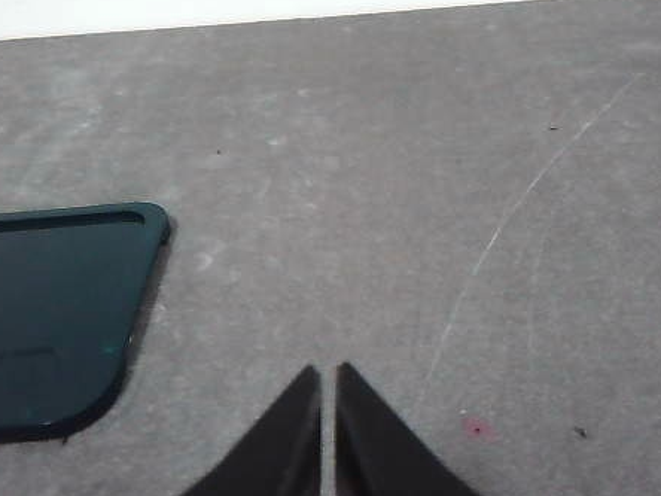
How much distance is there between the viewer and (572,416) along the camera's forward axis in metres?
0.26

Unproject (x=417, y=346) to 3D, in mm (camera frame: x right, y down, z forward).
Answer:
(37, 42, 290)

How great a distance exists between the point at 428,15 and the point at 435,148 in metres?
0.28

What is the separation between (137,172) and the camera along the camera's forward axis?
0.44m

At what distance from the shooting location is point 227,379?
11.10 inches

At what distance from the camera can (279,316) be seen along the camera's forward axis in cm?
31.1

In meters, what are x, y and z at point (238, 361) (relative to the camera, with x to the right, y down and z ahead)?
(-0.039, 0.049, 0.290)

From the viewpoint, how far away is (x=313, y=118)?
19.05 inches

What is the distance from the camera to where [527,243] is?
0.34 meters

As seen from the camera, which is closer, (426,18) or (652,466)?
(652,466)

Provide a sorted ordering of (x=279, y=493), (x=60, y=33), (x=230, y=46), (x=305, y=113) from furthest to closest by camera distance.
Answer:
(x=60, y=33) → (x=230, y=46) → (x=305, y=113) → (x=279, y=493)

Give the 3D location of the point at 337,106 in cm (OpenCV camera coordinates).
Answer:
(0.5, -10.6, 49.8)

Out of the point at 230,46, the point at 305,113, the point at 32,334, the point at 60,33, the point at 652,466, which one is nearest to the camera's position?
the point at 652,466

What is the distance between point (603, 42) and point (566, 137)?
18.5 cm

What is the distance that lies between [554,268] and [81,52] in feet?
1.66

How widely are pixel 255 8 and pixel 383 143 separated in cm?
30.1

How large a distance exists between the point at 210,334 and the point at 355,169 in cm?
16.0

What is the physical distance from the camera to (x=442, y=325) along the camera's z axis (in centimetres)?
29.9

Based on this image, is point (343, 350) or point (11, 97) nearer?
point (343, 350)

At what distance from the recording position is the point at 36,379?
11.24 inches

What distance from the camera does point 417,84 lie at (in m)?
0.52

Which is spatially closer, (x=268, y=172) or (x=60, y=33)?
(x=268, y=172)

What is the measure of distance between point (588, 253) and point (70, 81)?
17.89 inches
